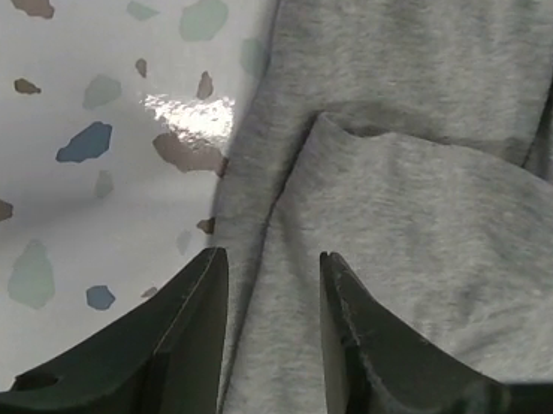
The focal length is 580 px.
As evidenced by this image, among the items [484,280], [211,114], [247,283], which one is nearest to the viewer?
[211,114]

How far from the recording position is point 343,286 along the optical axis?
4.53 inches

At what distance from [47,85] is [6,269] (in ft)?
0.169

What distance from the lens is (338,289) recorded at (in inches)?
4.44

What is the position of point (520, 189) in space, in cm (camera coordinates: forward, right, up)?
(22.4, 9.6, 0.7)

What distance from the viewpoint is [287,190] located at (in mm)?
187

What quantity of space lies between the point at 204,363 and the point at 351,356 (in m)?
0.038

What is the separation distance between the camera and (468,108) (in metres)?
0.217

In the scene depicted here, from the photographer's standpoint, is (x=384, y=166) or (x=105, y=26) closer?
(x=105, y=26)

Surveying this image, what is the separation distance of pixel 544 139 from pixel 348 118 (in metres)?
0.098

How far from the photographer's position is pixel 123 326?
9.6 centimetres

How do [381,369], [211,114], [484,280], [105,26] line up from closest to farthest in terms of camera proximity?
[381,369] < [105,26] < [211,114] < [484,280]

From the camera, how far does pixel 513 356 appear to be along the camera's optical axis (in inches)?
11.57

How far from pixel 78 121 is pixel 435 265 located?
0.488 feet

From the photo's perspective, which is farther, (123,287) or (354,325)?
(123,287)

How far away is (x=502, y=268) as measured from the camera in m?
0.246

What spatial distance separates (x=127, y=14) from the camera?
15.0cm

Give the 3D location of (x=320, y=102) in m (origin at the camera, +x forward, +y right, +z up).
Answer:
(0.178, 0.014, 0.032)

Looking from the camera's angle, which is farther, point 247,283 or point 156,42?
point 247,283

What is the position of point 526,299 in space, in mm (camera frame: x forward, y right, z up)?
(254, 110, -41)

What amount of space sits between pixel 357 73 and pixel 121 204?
3.28 inches

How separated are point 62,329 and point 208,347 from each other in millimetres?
80

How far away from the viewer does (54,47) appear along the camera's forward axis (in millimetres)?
144
